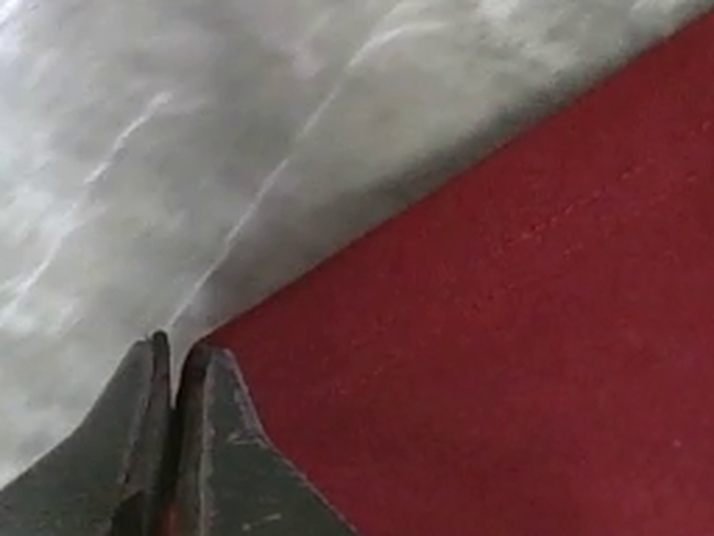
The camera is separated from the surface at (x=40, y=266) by 16.6 cm.
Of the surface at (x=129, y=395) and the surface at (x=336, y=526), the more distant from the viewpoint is the surface at (x=129, y=395).
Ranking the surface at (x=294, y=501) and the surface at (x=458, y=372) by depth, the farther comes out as the surface at (x=458, y=372).
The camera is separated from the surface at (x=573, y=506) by 19.6 cm.
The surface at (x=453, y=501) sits 19.4 cm from the camera.
